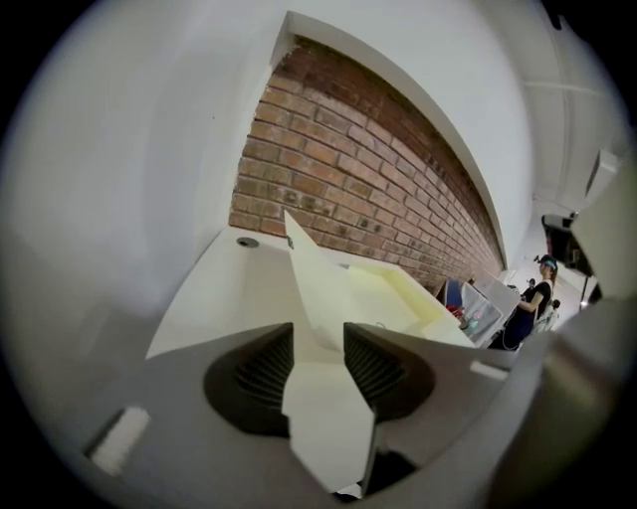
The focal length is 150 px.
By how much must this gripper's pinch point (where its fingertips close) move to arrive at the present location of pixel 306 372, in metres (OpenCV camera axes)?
(-0.030, 0.114, 0.064)

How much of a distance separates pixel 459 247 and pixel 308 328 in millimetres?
1368

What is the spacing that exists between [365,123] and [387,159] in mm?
161

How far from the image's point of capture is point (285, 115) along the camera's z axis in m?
0.36

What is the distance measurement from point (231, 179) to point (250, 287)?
33.5cm

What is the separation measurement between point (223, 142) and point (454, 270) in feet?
5.75

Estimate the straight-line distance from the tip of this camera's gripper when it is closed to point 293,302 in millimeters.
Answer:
198

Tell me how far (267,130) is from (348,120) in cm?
27.1

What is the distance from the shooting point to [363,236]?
64.6 cm

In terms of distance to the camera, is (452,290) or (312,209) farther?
(452,290)

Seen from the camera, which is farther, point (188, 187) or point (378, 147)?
point (378, 147)

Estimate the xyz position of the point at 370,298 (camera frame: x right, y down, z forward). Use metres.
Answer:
(0.138, 0.132, 0.402)

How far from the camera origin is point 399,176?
1.821ft

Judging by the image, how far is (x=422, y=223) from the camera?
0.72m

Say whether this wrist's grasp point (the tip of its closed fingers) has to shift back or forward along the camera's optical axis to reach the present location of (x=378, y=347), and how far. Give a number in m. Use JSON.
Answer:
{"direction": "back", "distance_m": 0.046}

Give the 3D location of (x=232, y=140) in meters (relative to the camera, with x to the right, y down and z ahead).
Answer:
(-0.231, -0.289, 0.301)

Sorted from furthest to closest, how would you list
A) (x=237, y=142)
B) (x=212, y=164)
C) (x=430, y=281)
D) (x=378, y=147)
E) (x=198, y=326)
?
(x=430, y=281) > (x=378, y=147) > (x=237, y=142) > (x=212, y=164) > (x=198, y=326)

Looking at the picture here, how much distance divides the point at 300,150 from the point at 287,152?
4.2 cm

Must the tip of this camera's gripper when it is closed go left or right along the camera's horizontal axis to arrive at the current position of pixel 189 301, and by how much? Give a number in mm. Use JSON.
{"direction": "left", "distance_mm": 222}

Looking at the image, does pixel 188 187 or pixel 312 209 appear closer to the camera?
pixel 188 187

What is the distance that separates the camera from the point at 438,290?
3.916 feet

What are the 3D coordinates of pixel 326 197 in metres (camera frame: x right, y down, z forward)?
(0.018, -0.197, 0.519)

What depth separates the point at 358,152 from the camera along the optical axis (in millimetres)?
470

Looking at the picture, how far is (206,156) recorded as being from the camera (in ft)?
0.76

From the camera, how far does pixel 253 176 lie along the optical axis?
42.0 cm

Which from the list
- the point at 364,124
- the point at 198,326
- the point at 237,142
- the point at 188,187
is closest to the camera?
the point at 198,326

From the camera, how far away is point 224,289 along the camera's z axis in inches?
9.63
